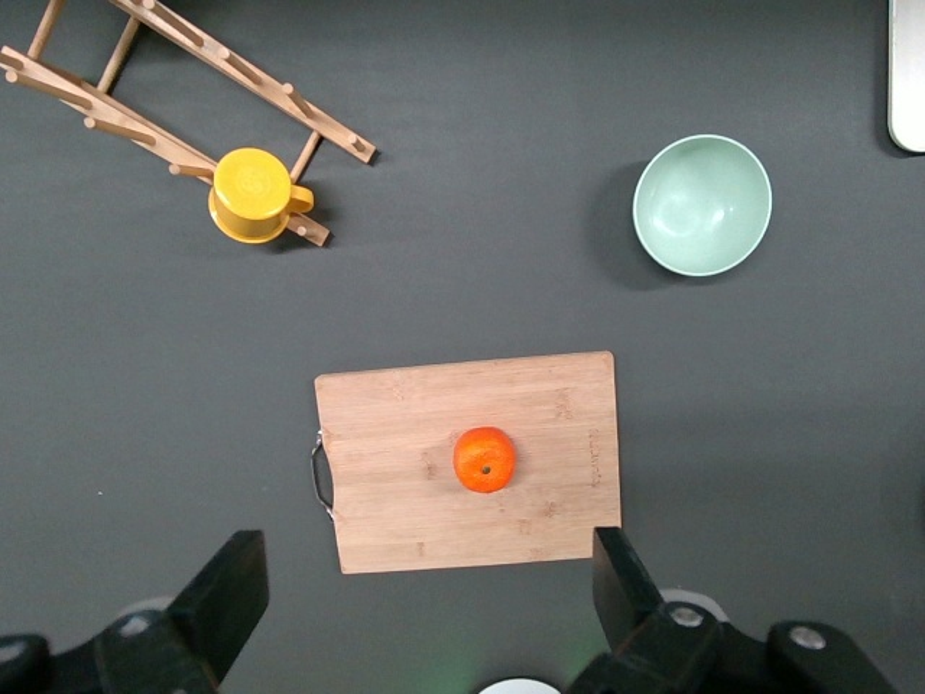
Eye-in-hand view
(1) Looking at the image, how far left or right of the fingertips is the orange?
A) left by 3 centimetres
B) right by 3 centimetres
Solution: B)
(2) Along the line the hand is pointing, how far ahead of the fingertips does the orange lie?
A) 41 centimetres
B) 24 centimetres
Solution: A)
